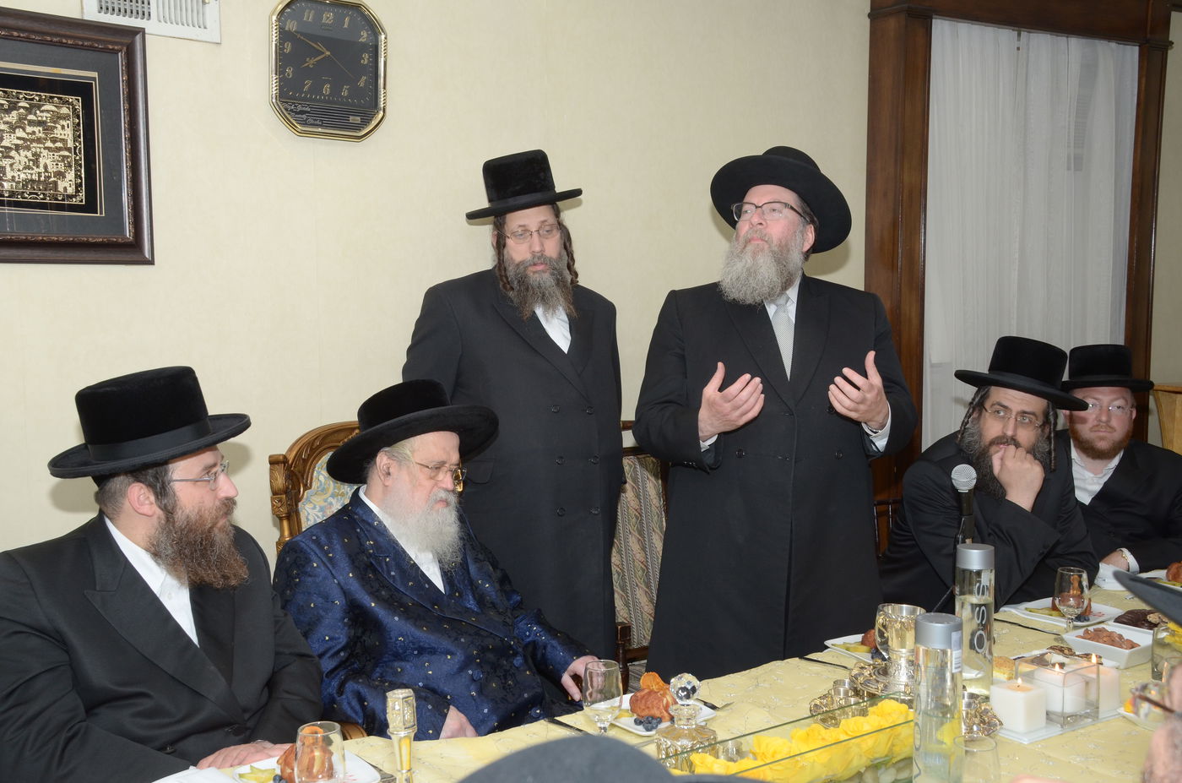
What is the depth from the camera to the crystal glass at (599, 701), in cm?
214.4
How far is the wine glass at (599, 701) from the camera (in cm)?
214.4
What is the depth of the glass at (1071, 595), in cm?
272.6
